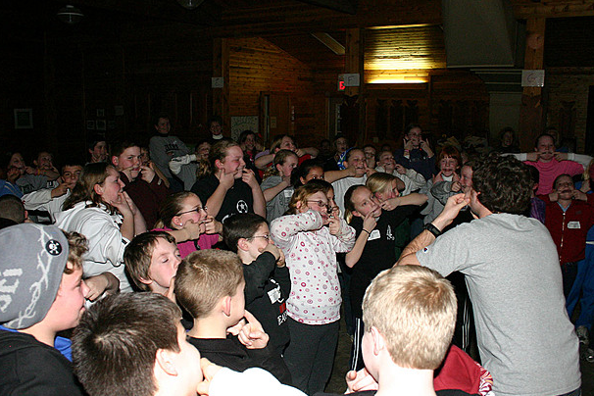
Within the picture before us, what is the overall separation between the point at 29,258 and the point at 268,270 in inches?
49.8

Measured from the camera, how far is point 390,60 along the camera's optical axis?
13.1 metres

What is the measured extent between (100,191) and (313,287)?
1.52 metres

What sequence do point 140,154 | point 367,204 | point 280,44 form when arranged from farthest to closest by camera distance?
point 280,44
point 140,154
point 367,204

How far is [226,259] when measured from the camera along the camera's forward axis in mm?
2065

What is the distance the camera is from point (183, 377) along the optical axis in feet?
4.20

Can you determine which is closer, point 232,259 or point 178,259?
point 232,259

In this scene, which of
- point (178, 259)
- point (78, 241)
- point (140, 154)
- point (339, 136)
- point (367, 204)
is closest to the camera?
point (78, 241)

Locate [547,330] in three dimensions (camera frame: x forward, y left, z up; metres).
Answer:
(2.04, -1.02, -0.54)

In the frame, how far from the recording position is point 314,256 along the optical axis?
3258mm

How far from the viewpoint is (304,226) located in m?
3.10

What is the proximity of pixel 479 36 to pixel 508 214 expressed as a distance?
6.03 m

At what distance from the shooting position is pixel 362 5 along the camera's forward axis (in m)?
9.60

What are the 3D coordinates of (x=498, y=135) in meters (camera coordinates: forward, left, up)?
(9.84, -3.94, 1.22)

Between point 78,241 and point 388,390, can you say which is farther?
point 78,241

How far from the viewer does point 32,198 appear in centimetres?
490

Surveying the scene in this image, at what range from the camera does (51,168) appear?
22.5 feet

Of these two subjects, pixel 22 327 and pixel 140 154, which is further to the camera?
pixel 140 154

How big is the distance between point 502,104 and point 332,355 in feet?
27.0

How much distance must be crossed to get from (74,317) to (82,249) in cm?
31

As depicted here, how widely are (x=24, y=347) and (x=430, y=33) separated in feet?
38.2

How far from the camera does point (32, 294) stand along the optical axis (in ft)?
4.92

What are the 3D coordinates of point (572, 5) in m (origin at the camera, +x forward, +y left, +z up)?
(7.66, -4.20, 2.93)
